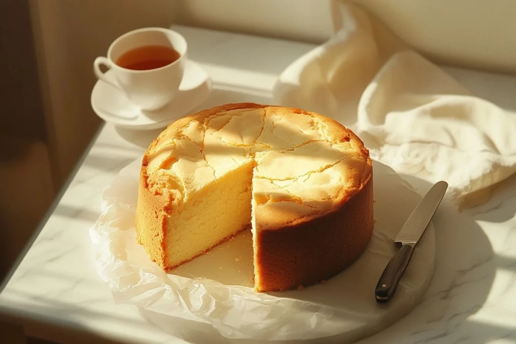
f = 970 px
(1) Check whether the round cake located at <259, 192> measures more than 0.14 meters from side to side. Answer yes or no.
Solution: Yes
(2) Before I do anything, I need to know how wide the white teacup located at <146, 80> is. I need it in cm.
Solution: 10.5 centimeters
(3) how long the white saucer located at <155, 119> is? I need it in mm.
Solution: 140 millimeters
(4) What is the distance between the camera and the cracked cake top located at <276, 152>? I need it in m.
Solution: 1.001 meters
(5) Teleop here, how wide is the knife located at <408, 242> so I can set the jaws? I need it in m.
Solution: 0.021 meters
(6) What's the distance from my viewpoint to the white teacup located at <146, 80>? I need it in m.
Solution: 1.094 meters
